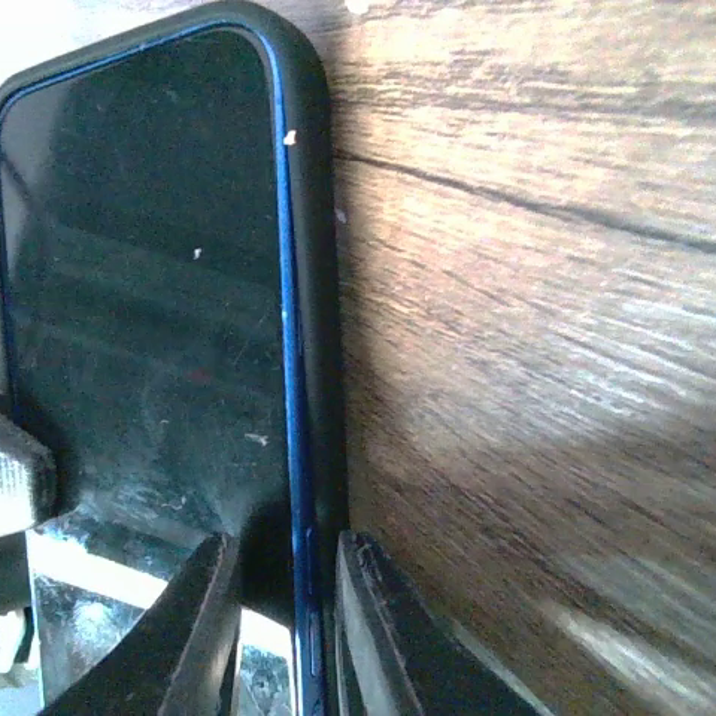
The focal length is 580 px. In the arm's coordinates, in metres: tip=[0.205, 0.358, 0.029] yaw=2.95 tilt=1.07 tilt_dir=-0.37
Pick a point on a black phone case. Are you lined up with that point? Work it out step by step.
Black phone case: pixel (300, 66)
Spot straight below the gripper: (288, 568)
Offset right in the picture ≈ -0.007 m (as if seen from straight overhead; perspective puts the point's pixel right of the landing spot)
Offset up in the picture ≈ 0.076 m
Picture right, in the arm's axes = (cos(yaw), sin(yaw)) = (cos(2.95), sin(2.95)) = (-0.982, 0.190)
Picture up, in the arm's axes = (-sin(yaw), cos(yaw)) = (-0.190, -0.982)
Move = offset right · picture right + offset up · picture up = -0.007 · (-0.982, 0.190) + 0.076 · (-0.190, -0.982) = (-0.008, -0.076) m
New position = tip + move = (0.205, 0.358) + (-0.008, -0.076) = (0.197, 0.282) m
Distance to move = √((-0.008)² + (-0.076)²) = 0.076 m
Lined up (within 0.02 m)? 0.076 ≥ 0.02, so no
